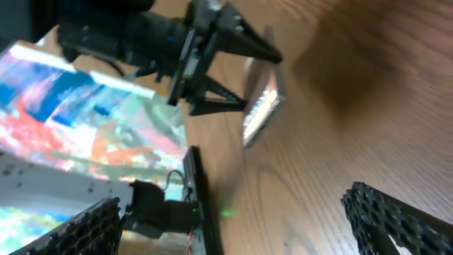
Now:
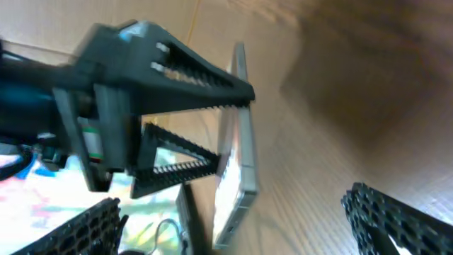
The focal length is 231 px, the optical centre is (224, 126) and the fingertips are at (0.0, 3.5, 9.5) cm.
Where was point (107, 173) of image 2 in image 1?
[180, 95]
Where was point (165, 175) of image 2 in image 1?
[213, 103]
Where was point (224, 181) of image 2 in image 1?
[257, 106]
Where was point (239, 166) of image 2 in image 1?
[276, 90]
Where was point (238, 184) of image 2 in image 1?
[274, 97]
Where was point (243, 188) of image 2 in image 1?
[279, 98]
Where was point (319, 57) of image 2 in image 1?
[328, 50]
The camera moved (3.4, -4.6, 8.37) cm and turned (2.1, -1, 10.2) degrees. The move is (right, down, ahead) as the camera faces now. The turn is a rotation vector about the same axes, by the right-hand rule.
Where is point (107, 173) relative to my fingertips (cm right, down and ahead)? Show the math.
Same point in image 1: (180, 95)
Lens distortion: small
Corrected for the turn = (180, 95) rotated by (-2.1, 1, -10.2) degrees = (180, 111)
Disparity in x = 180 - 107 = 73 px
Pixels from centre = 180 - 224 = -44 px
Depth = (focal length * move right - pixels from centre * move ahead) / disparity = (231 * 3.4 - (-44) * 8.37) / 73 = (785.4 - (-368.28)) / 73 = 1153.68 / 73 = 15.8 cm
Right of the camera = (x - centre x) * depth / focal length = (107 - 224) * 15.8 / 231 = -8.0 cm
Down from the camera = (y - centre y) * depth / focal length = (173 - 126) * 15.8 / 231 = 3.2 cm
From the fingertips = (right, down, depth) - fingertips = (-8.0, 3.2, 15.8) - (0.0, 3.5, 9.5) = (-8.0, -0.3, 6.3) cm
Between the fingers? no
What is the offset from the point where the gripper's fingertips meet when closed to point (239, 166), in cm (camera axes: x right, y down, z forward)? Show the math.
Same point in image 1: (276, 90)
Lens distortion: small
Corrected for the turn = (276, 90) rotated by (-2.1, 1, -10.2) degrees = (273, 90)
Disparity in y = 90 - 166 = -76 px
Pixels from centre = 90 - 126 = -36 px
Depth = (focal length * move down - pixels from centre * move ahead) / disparity = (231 * (-4.6) - (-36) * 8.37) / (-76) = (-1062.6 - (-301.32)) / (-76) = -761.28 / (-76) = 10.0 cm
Right of the camera = (x - centre x) * depth / focal length = (239 - 224) * 10.0 / 231 = 0.6 cm
Down from the camera = (y - centre y) * depth / focal length = (166 - 126) * 10.0 / 231 = 1.7 cm
From the fingertips = (right, down, depth) - fingertips = (0.6, 1.7, 10.0) - (0.0, 3.5, 9.5) = (0.6, -1.8, 0.5) cm
Between the fingers? maybe
